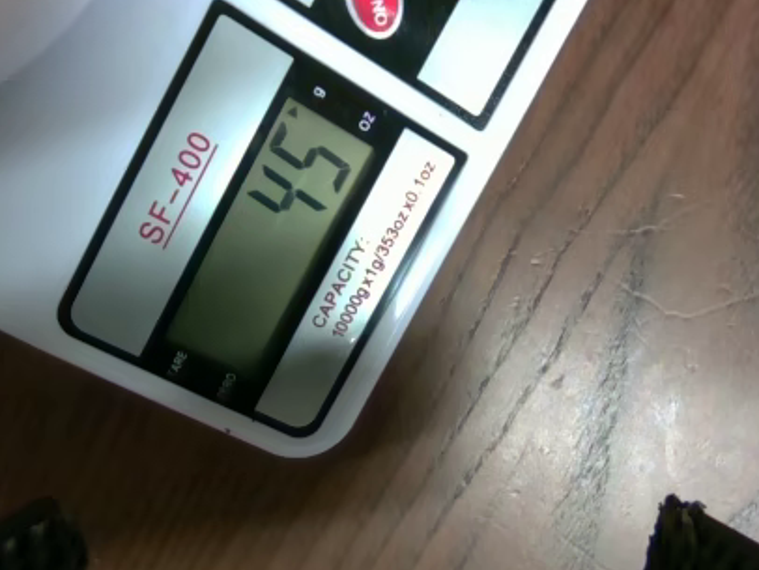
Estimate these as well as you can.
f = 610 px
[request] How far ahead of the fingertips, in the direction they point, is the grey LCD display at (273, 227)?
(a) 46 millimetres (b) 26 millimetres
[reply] a
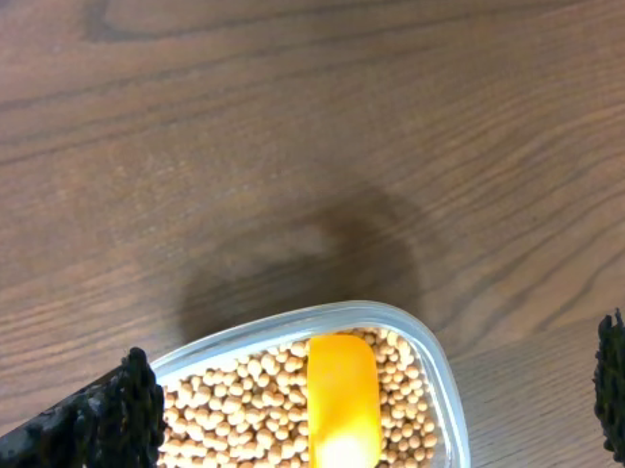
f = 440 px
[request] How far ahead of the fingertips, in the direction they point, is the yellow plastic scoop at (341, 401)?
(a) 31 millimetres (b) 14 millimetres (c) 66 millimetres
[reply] c
